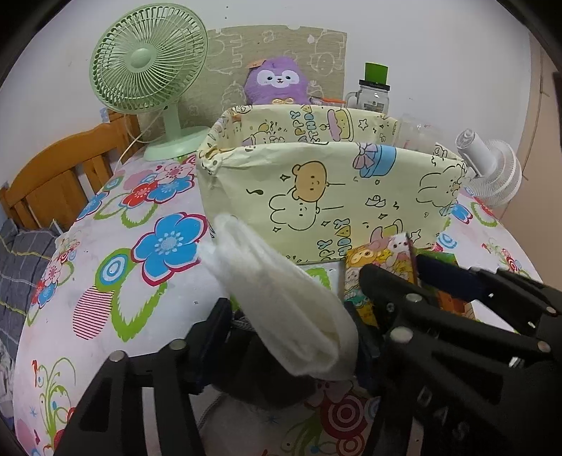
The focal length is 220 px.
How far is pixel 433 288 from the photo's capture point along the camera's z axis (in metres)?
0.116

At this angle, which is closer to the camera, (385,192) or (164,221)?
(385,192)

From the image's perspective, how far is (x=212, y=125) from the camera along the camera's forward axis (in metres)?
0.519

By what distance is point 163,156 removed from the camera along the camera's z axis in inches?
14.69

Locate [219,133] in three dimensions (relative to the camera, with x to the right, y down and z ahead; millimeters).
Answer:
(-46, -71, 148)

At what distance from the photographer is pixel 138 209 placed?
0.803ft

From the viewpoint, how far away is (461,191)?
0.963ft

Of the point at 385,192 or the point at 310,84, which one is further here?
the point at 310,84

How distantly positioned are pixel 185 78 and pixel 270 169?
1.075 feet

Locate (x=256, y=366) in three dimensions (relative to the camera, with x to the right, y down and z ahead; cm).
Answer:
(-1.1, 6.3, 8.5)

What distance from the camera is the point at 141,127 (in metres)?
0.471

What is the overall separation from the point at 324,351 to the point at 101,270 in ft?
0.730

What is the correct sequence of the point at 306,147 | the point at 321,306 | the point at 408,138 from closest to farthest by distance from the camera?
the point at 321,306 → the point at 306,147 → the point at 408,138

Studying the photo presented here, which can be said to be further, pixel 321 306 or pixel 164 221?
pixel 164 221

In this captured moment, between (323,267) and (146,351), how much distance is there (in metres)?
0.150

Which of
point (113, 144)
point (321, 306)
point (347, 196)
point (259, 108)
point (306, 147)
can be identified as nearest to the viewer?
point (321, 306)

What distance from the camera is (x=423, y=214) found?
0.146 metres

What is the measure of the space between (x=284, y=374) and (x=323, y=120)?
0.817 feet

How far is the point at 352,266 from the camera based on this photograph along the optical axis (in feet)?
0.491

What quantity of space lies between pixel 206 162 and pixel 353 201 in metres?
0.087

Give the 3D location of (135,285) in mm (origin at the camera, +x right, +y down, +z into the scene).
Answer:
(-127, 47, 155)

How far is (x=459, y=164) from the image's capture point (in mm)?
118

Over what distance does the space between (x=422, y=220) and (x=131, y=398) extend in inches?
8.20
